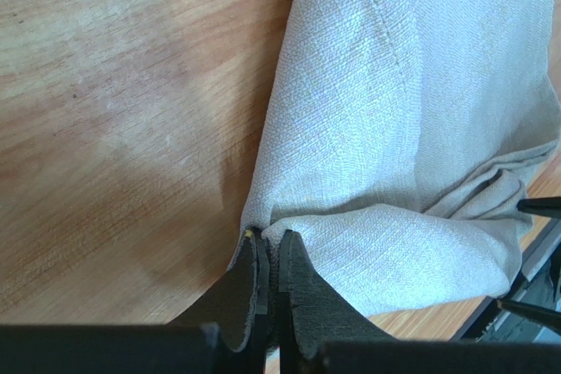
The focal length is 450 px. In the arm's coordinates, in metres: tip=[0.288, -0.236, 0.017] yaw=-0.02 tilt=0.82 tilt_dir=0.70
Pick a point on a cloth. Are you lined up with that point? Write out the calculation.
Cloth: pixel (411, 87)
Where the gripper would land if it went straight down: (254, 229)
Offset right in the picture ~ 0.065 m
Offset up in the picture ~ 0.044 m
Picture right, in the arm's axes = (cos(yaw), sin(yaw)) = (cos(-0.02), sin(-0.02)) = (1.000, -0.020)
Picture up, in the arm's axes = (-sin(yaw), cos(yaw)) = (0.020, 1.000)
Move = offset right * picture right + offset up * picture up = 0.065 * (1.000, -0.020) + 0.044 * (0.020, 1.000) = (0.066, 0.043) m
Target = tip + move = (0.288, -0.236) + (0.066, 0.043) = (0.354, -0.193) m
Length of the move = sqrt(0.066**2 + 0.043**2) = 0.079 m
Lined up (within 0.02 m)? 0.079 >= 0.02, so no
